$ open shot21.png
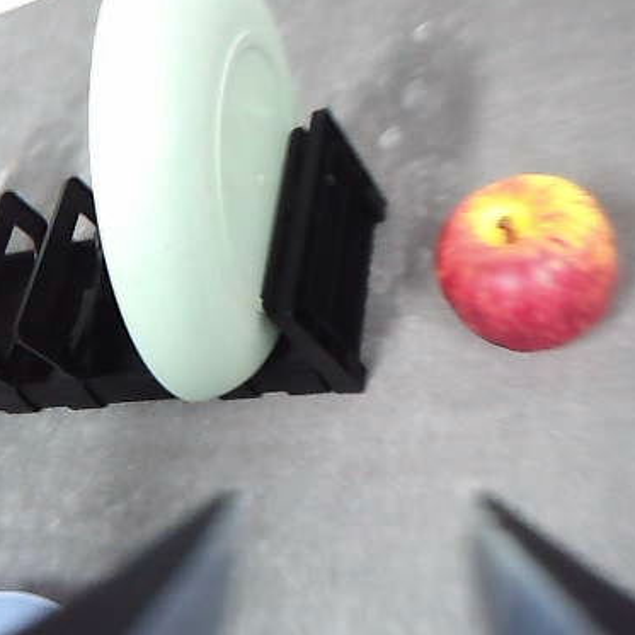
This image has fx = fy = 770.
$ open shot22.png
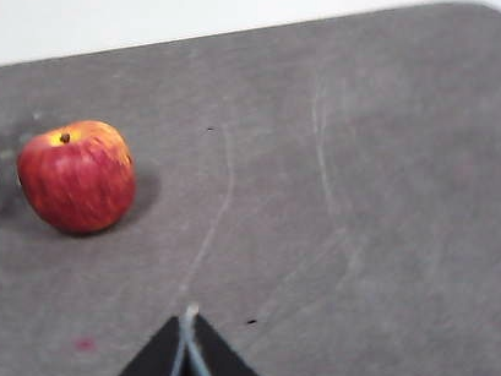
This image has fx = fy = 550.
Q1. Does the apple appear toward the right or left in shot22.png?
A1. Left.

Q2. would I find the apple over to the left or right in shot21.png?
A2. Right.

